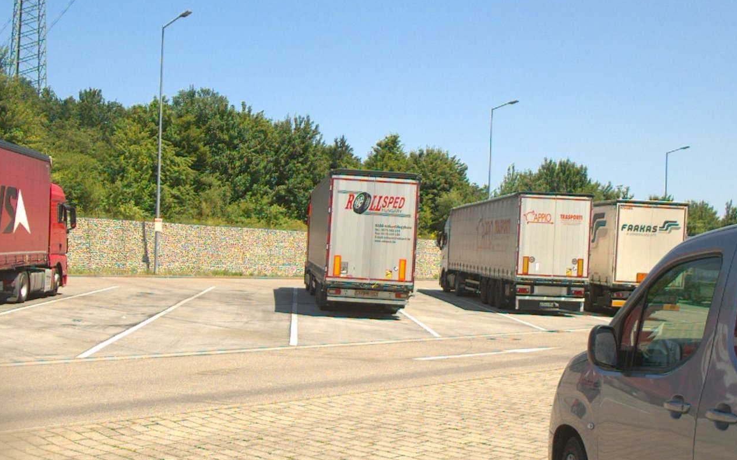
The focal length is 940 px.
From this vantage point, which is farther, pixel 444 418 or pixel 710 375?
pixel 444 418

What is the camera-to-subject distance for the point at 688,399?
4.06 metres

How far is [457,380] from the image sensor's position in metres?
11.6

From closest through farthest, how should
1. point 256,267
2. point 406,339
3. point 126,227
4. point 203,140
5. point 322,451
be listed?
point 322,451 → point 406,339 → point 126,227 → point 256,267 → point 203,140

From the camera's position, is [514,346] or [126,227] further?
[126,227]

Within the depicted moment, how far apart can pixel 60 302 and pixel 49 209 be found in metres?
2.87

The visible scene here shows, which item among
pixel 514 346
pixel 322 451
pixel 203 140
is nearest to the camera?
pixel 322 451

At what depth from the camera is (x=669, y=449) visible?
4.12 metres

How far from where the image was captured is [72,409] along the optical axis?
30.6 feet

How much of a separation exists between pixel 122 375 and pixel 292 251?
4310cm

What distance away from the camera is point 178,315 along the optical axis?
79.4ft

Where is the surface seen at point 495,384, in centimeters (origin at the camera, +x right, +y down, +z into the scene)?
(157, 182, 1171)

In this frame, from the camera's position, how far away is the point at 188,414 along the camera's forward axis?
8359 mm

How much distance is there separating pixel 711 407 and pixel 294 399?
6.10 metres

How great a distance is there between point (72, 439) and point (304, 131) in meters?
55.3

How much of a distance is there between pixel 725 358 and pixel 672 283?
69 cm

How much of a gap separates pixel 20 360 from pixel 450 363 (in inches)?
271

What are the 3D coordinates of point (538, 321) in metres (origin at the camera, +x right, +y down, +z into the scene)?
(5.23, 2.69, 29.26)

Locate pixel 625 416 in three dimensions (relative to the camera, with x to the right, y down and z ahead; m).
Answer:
(1.26, 0.87, 4.66)

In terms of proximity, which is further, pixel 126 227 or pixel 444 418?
pixel 126 227

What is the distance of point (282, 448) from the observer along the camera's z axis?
7.25m

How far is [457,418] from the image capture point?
9.00 m

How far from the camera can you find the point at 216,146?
189 ft
